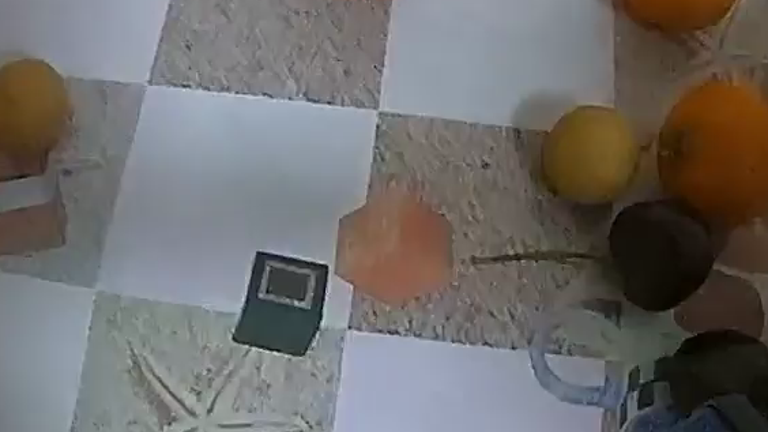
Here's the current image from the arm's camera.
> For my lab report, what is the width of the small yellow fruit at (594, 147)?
0.024 meters
